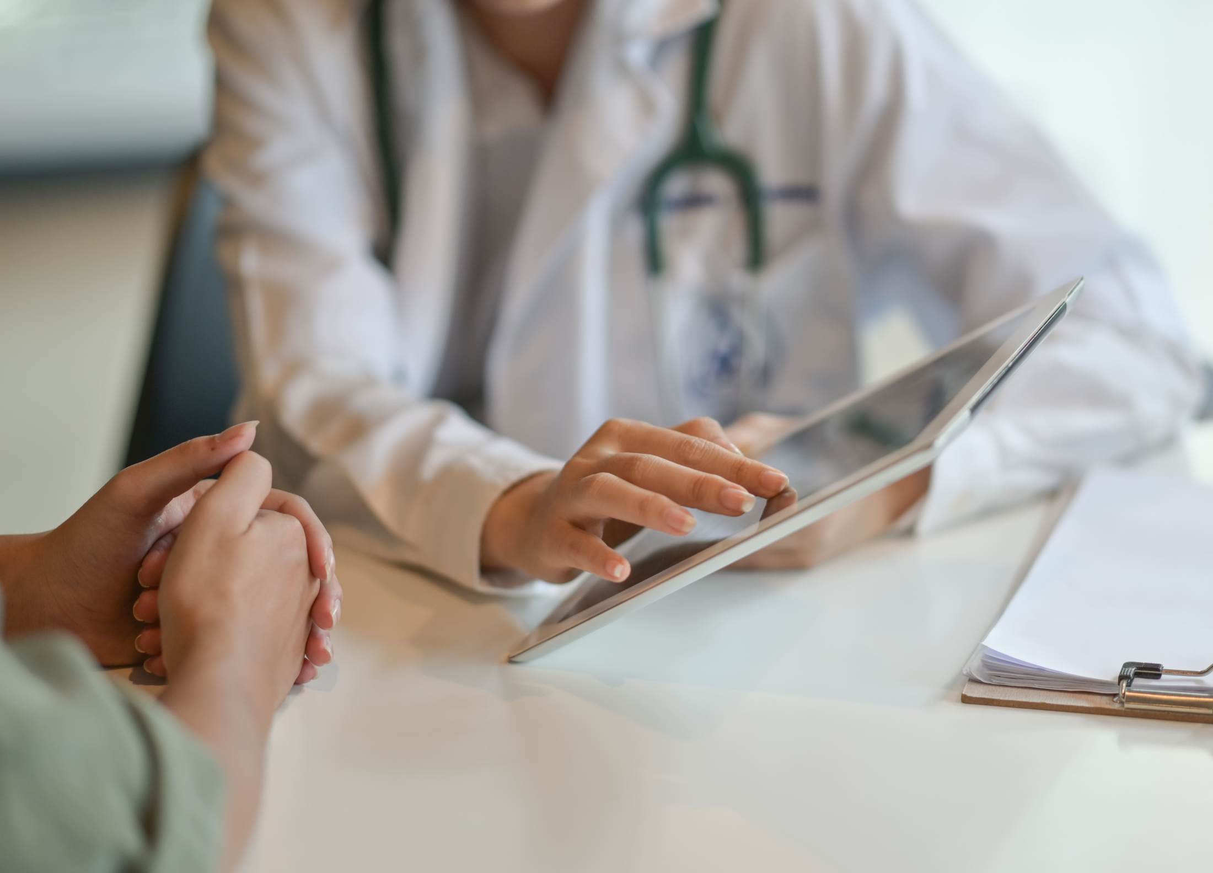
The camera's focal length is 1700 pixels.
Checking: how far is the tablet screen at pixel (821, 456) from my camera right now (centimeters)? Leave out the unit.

70.3

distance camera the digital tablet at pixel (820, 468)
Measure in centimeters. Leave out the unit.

68.1

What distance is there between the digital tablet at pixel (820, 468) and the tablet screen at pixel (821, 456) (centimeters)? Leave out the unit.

2.3

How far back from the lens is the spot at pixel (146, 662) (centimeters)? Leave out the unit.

65.0

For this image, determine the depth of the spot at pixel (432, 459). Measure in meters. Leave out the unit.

0.816

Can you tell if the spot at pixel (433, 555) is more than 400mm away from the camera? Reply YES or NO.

YES

